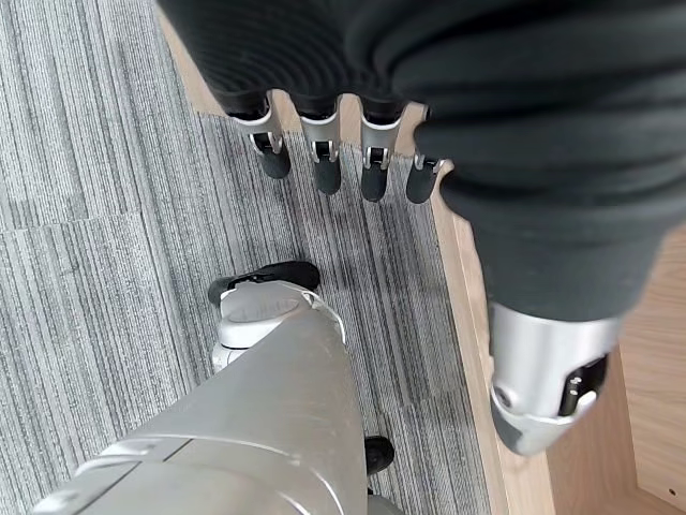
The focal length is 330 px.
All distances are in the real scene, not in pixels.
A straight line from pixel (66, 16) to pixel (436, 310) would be 0.78 m long.
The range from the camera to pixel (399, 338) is 0.64 m.
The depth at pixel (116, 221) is 0.53 m.
